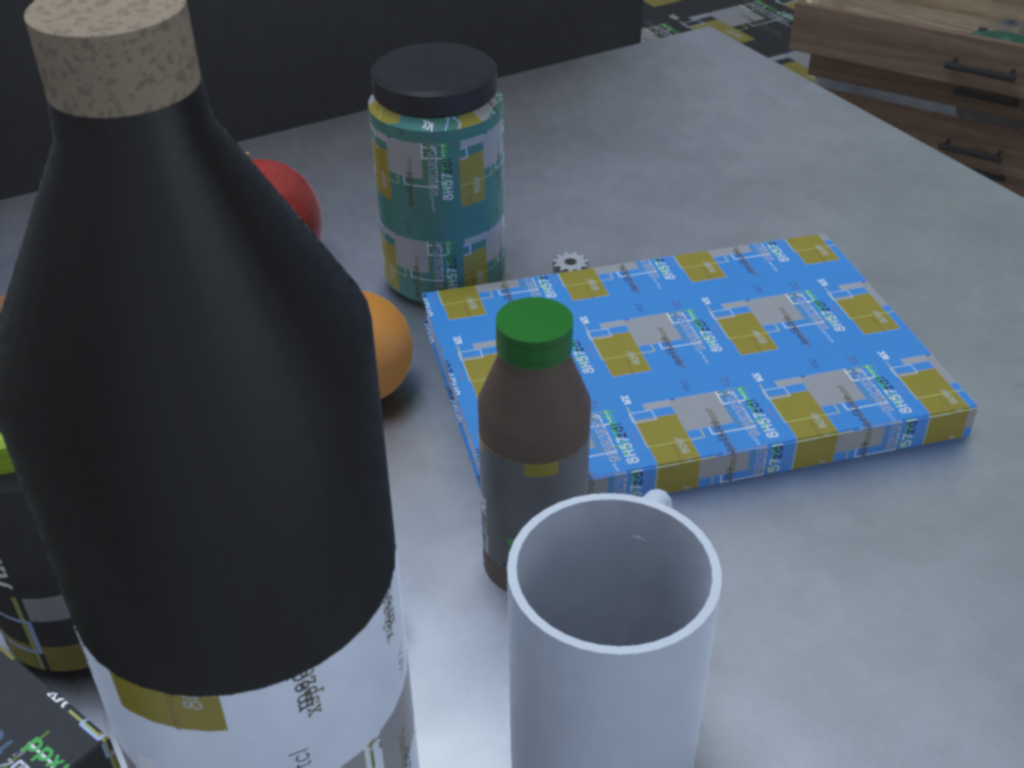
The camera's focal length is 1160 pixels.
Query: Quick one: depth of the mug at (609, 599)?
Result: Close to 44.0 cm.
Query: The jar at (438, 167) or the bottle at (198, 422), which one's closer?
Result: The bottle is in front.
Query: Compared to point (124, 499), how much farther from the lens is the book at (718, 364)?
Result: By about 36.4 cm.
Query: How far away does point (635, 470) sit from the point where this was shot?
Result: That's 54.7 cm.
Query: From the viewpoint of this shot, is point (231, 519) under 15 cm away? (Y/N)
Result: N
